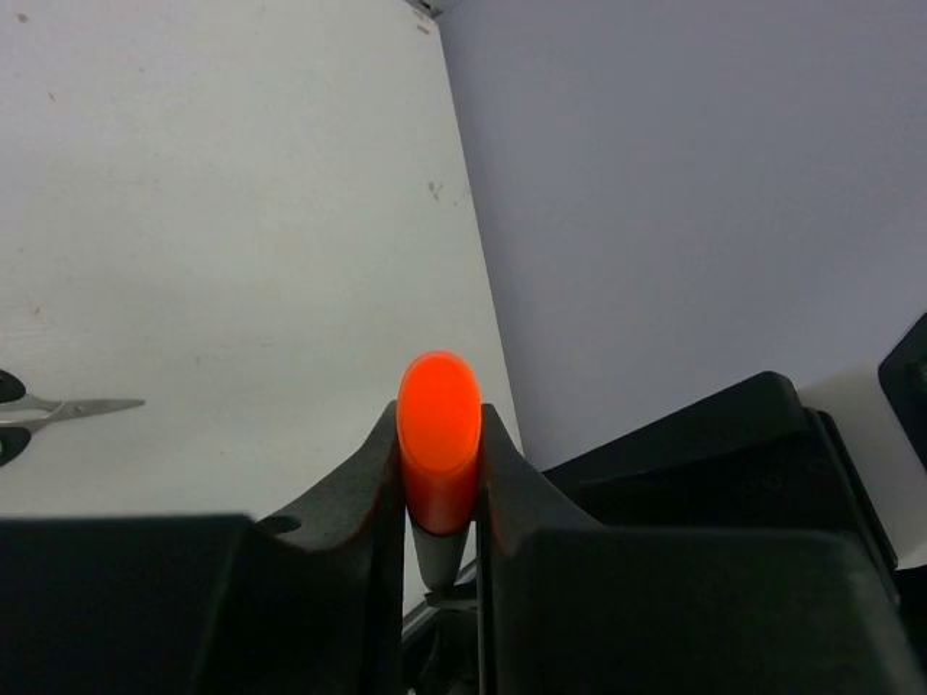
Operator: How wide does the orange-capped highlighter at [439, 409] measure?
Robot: 1.4 cm
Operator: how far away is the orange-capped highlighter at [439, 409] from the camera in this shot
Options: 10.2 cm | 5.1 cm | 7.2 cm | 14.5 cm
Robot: 10.2 cm
